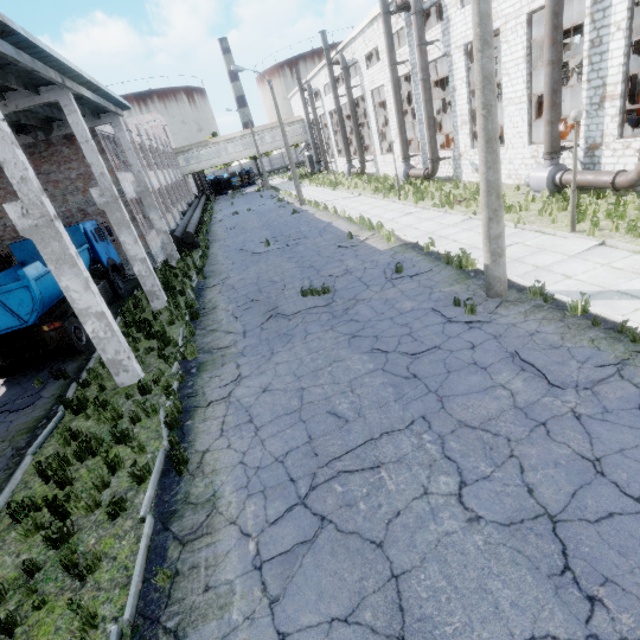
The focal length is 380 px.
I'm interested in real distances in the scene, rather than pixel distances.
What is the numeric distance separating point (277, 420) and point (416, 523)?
3.28 m

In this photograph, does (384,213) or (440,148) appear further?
(440,148)

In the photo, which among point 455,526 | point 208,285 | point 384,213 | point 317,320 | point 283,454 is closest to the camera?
point 455,526

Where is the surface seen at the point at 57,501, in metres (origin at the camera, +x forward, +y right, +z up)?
(6.32, -4.35, -3.01)

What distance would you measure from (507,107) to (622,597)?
67.6ft

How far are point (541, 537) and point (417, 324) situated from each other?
5.46 m

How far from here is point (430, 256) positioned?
13.1 m

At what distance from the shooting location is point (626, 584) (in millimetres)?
3634

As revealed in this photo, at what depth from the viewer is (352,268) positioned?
1401cm

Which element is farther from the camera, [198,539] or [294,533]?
[198,539]

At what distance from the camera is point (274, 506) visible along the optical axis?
5446 mm

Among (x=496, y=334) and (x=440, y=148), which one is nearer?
(x=496, y=334)

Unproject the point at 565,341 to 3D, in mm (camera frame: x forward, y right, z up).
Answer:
(7133, 4668, -415)

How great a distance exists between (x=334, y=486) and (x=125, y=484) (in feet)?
12.7

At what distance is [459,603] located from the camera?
152 inches

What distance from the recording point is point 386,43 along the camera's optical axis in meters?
24.6

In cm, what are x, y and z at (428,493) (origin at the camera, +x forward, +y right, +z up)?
(505, 145, -232)

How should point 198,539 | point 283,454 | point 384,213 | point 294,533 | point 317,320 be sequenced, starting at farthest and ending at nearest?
point 384,213
point 317,320
point 283,454
point 198,539
point 294,533

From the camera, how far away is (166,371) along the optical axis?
10.3 meters

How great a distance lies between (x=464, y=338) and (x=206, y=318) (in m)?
8.66

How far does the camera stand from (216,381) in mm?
9141

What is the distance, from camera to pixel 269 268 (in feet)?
55.0

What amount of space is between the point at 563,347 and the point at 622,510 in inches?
134
